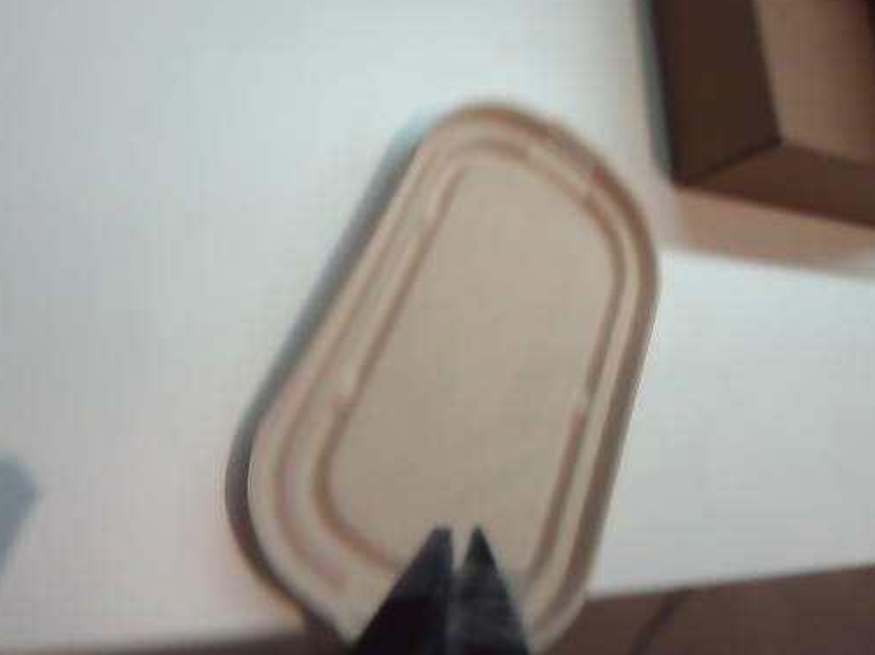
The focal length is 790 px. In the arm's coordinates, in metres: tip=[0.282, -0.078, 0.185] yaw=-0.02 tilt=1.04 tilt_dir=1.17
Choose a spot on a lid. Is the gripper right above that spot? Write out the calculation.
Lid: pixel (468, 381)
Where the gripper would land: (180, 574)
Error right in the picture: about 0.081 m
Error up in the picture: about 0.065 m
Picture right, in the arm's axes = (cos(yaw), sin(yaw)) = (cos(-0.02), sin(-0.02)) = (1.000, -0.020)
Picture up, in the arm's axes = (-sin(yaw), cos(yaw)) = (0.020, 1.000)
Move = error right * picture right + error up * picture up = 0.081 * (1.000, -0.020) + 0.065 * (0.020, 1.000) = (0.082, 0.063) m
Target = tip + move = (0.282, -0.078) + (0.082, 0.063) = (0.364, -0.015) m
Length of the move = sqrt(0.082^2 + 0.063^2) = 0.103 m
Lined up (within 0.02 m)? 0.103 >= 0.02, so no
